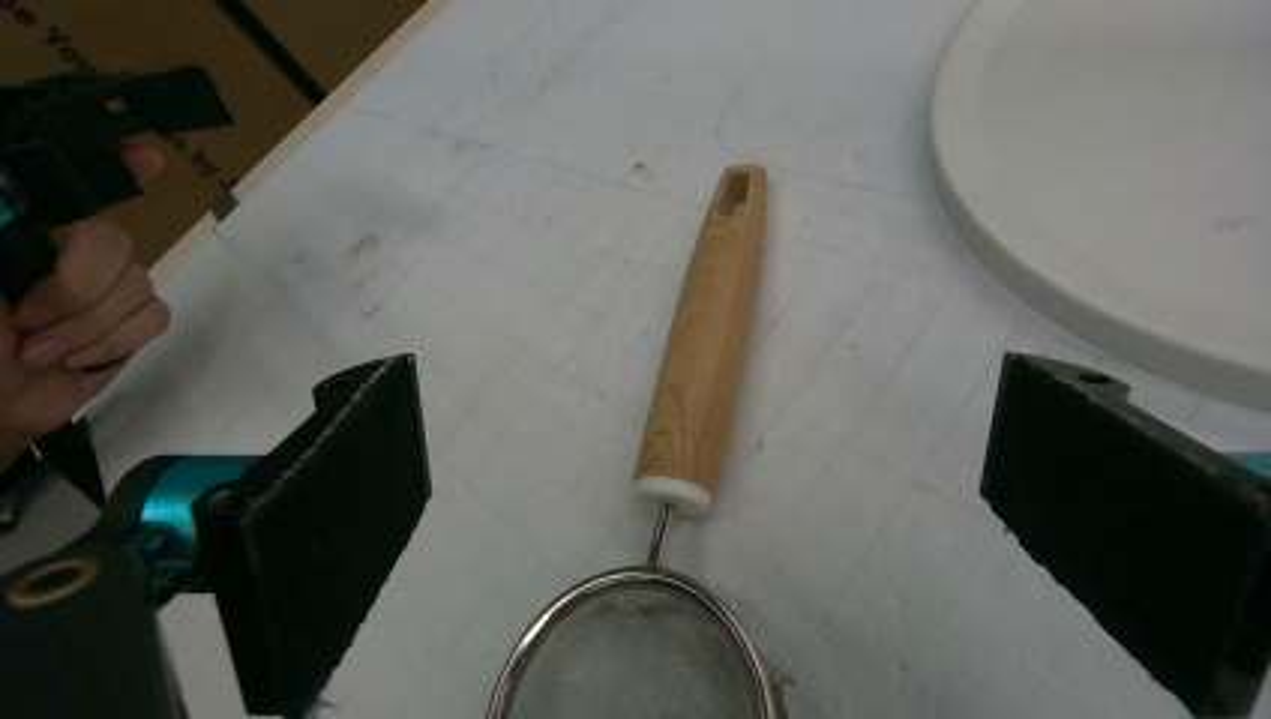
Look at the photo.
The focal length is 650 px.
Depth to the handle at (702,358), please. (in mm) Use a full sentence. In camera coordinates, the handle at (702,358) has a depth of 178 mm.
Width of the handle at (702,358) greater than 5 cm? No
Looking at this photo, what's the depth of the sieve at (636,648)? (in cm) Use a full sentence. The sieve at (636,648) lies at roughly 16.0 cm from the camera.
